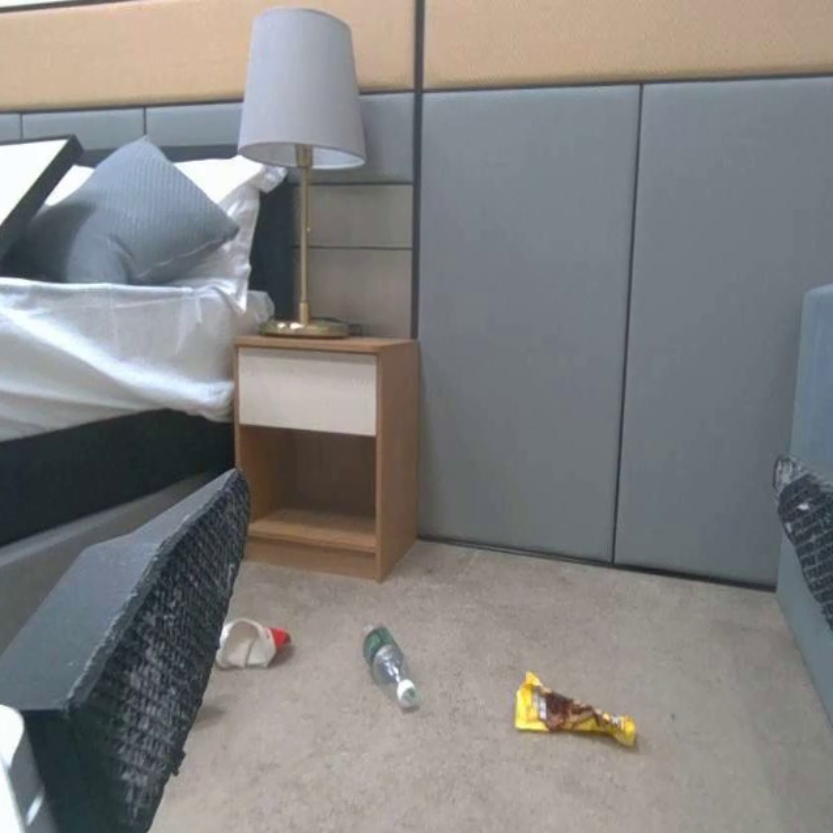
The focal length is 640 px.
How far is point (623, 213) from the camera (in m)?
1.521
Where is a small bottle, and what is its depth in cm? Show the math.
Location: (389, 661)
Opposite edges: (370, 631), (410, 710)
Span in pixels = sqrt((410 - 370)**2 + (710 - 631)**2) = 89 px
Physical span ~ 14.3 cm
Depth = focal length * physical span / span in pixels = 640 * 14.3 / 89 = 102.8 cm
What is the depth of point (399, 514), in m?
1.571
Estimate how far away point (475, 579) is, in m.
1.507
